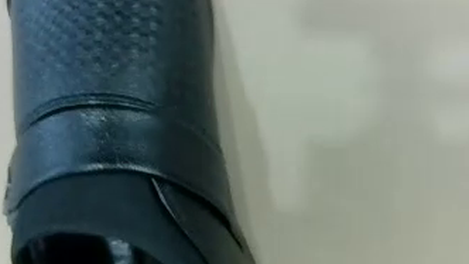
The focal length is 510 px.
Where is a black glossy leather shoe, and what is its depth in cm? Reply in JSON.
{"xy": [122, 208], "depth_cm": 14.4}
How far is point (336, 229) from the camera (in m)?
0.22
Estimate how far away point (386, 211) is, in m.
0.22
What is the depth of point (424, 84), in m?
0.20
